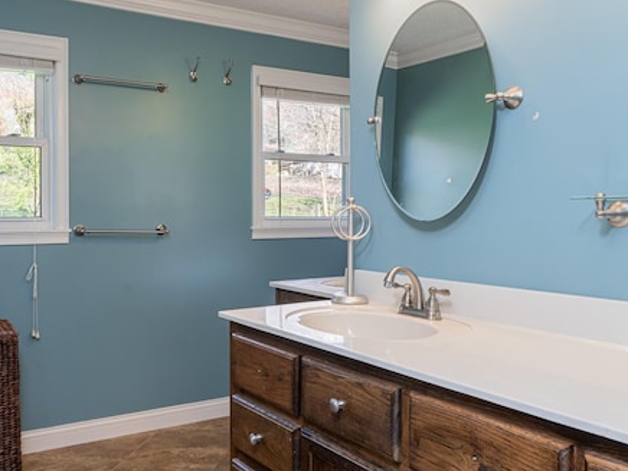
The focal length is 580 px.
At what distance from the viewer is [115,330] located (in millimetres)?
3181

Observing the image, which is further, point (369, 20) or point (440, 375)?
point (369, 20)

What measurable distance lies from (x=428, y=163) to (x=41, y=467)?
2.34 metres

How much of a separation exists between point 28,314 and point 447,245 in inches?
87.4

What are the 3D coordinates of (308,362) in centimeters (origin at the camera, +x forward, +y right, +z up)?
(144, -1, -32)

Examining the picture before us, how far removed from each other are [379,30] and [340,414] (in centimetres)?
142

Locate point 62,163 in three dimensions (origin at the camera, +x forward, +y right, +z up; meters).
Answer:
(3.01, -1.33, 0.38)

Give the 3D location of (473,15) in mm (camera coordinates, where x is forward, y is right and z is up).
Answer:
(1782, 460, 641)

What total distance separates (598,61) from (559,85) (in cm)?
10

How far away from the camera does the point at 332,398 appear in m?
1.35

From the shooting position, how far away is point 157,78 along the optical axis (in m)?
3.34

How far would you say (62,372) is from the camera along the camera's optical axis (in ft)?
9.89

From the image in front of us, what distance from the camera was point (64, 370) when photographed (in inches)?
119

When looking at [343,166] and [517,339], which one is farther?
[343,166]

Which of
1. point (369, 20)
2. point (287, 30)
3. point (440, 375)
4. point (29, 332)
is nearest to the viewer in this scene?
point (440, 375)

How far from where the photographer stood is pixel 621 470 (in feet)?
2.64

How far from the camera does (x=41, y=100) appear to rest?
3.03 m

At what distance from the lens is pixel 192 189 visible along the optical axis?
3.47 m

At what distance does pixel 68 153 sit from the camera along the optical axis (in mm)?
3034

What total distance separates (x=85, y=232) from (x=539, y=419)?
2.70 meters

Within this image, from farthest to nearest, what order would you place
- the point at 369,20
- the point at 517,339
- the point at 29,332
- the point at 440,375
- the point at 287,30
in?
the point at 287,30
the point at 29,332
the point at 369,20
the point at 517,339
the point at 440,375

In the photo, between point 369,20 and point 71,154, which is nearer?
point 369,20

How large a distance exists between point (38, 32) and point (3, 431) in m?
1.99
